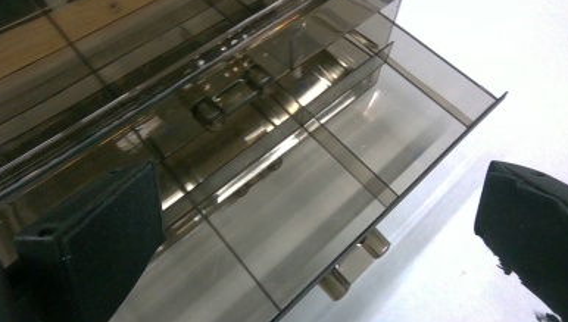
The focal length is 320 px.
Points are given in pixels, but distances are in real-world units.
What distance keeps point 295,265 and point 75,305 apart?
0.134m

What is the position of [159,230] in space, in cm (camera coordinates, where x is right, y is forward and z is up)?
(-3.3, 8.4, -1.8)

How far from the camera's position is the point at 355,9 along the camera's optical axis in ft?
0.517

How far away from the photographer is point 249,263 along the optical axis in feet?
0.594

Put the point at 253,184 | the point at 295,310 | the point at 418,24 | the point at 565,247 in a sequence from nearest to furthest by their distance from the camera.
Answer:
the point at 565,247 < the point at 295,310 < the point at 253,184 < the point at 418,24

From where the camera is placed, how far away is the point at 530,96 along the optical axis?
0.231m

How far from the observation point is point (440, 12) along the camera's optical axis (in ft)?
0.908

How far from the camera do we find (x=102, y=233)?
6.3 cm

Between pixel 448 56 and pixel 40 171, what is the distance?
0.271 meters

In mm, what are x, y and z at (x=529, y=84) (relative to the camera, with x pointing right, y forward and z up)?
(185, 236, 58)

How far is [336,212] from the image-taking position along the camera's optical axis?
194mm

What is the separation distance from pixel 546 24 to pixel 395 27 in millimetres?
185

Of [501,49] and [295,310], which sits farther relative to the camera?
[501,49]

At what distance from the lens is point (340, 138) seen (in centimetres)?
21.8

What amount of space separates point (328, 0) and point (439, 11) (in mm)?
191

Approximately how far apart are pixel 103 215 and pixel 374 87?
21.4 cm

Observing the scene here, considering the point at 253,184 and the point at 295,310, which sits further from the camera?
the point at 253,184

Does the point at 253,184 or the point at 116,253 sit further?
the point at 253,184

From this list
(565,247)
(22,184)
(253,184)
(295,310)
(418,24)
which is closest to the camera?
(565,247)

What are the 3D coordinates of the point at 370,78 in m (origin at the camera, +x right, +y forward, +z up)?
(0.060, 0.223, 0.058)

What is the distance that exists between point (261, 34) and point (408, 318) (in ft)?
0.513

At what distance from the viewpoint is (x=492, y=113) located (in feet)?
0.736

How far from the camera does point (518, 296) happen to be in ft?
0.553
